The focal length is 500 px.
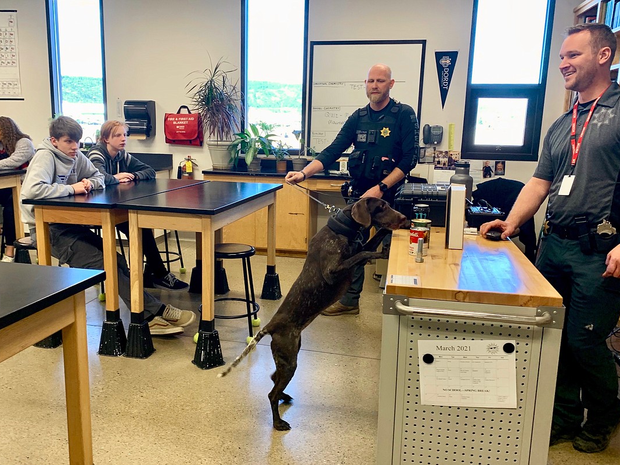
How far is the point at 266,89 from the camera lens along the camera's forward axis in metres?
5.53

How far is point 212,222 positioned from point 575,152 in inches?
67.0

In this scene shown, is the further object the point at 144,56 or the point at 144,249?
the point at 144,56

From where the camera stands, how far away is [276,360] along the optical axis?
2.11 m

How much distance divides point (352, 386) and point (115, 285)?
1424 mm

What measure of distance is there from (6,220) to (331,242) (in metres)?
3.96

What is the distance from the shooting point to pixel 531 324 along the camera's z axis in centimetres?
141

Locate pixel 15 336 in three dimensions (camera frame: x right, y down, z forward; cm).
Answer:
(-74, 26, 125)

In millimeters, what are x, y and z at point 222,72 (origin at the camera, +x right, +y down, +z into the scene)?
(-968, -1762, 5503)

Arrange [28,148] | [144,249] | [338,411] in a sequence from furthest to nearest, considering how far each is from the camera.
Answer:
[28,148] → [144,249] → [338,411]

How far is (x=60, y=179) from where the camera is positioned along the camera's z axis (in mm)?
3045

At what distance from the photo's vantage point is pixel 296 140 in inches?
216

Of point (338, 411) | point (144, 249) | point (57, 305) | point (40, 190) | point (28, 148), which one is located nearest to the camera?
point (57, 305)

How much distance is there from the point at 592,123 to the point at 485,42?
347 cm

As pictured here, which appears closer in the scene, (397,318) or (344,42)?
(397,318)

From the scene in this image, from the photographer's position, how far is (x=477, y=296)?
4.70 feet

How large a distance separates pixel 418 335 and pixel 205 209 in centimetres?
145

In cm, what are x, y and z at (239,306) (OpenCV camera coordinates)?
(-52, 55, 371)

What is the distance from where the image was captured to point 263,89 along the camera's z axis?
18.2 ft

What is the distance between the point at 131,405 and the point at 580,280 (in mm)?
1995

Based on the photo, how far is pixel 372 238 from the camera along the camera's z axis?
7.26 ft

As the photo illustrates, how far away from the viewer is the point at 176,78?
5.62 metres

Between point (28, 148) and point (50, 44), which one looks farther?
point (50, 44)
